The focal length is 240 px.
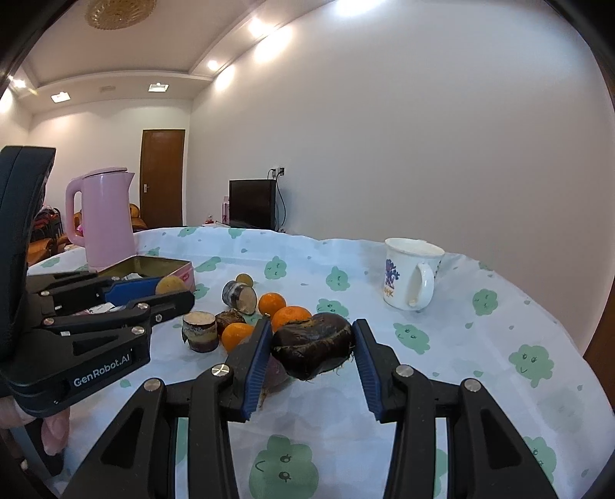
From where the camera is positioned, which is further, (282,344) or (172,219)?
(172,219)

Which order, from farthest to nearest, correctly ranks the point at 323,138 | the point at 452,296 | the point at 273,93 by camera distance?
the point at 273,93 → the point at 323,138 → the point at 452,296

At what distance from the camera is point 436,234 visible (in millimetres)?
1139

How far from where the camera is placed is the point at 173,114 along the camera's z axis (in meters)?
3.189

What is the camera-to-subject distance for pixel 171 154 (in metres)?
3.457

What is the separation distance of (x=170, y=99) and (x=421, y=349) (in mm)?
5072

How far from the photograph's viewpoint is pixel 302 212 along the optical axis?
180.3cm

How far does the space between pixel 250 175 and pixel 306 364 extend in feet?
7.884

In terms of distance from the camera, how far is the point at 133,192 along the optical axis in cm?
315.2

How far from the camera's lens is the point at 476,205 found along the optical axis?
0.951 m

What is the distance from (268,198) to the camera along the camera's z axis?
186.1cm

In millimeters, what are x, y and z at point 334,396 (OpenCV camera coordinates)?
(21, 115, 182)

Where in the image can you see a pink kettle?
[103,218]

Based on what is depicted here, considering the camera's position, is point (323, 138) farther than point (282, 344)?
Yes

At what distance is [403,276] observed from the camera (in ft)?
1.070

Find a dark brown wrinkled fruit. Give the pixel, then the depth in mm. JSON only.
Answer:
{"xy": [312, 343], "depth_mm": 100}

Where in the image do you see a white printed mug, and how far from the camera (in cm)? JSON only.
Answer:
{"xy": [409, 276], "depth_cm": 32.1}

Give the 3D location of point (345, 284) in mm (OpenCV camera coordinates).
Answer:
(63, 36, 425)

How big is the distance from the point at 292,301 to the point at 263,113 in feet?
7.403

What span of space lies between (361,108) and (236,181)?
1.404 metres
